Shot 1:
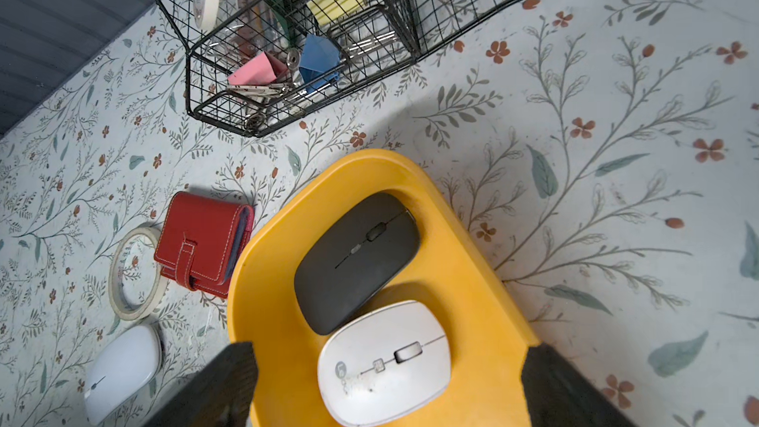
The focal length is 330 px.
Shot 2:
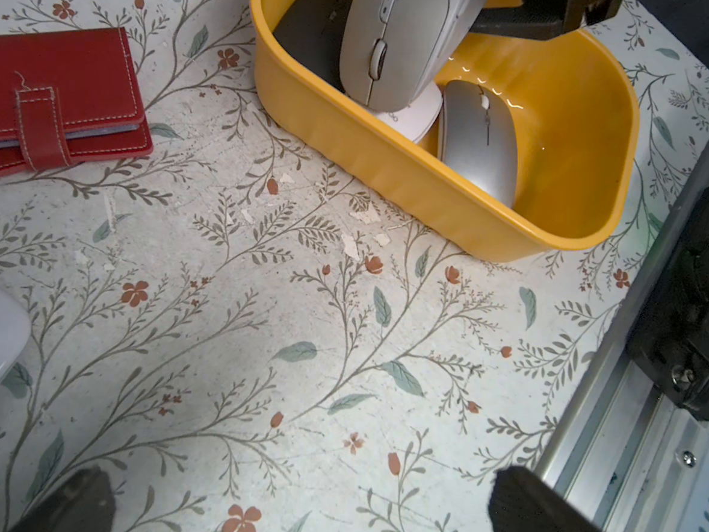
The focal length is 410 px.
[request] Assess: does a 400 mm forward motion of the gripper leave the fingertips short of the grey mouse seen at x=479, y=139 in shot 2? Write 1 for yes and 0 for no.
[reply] 0
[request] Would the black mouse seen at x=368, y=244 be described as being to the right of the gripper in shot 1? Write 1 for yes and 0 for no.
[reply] 0
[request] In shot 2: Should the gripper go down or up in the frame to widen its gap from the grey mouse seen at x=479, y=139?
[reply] Down.
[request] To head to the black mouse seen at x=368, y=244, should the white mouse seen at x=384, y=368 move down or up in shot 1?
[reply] Up.
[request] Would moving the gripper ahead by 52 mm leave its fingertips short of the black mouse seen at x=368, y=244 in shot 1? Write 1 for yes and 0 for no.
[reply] 1
